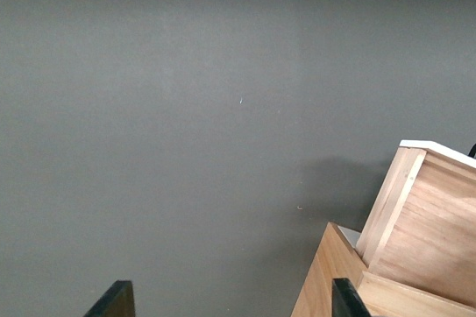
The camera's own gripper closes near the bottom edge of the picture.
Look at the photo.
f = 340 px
What's the distance between the gripper's fingertips and the open drawer at (446, 232)?
40.2 cm

